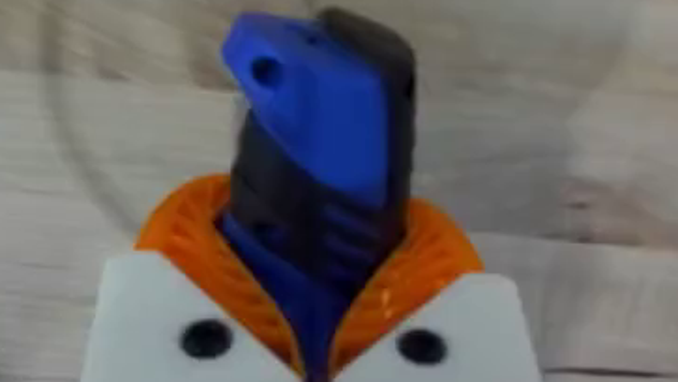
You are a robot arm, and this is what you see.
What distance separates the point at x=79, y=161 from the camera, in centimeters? Close to 24.7 centimeters.
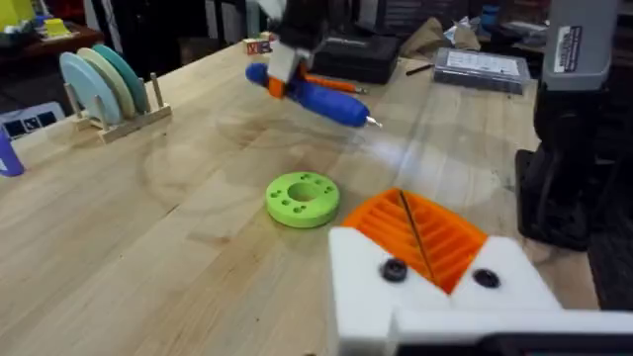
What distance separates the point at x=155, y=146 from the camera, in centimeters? Close to 53.8 centimeters.
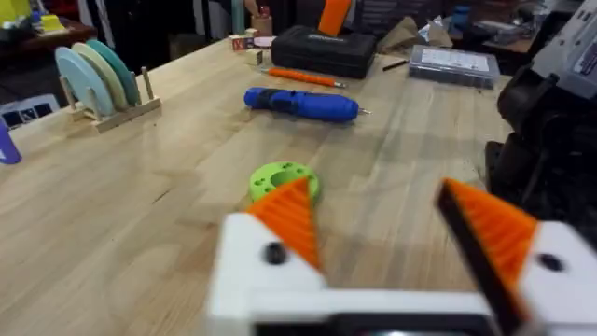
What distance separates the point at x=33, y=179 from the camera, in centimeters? Close to 44.2 centimeters.
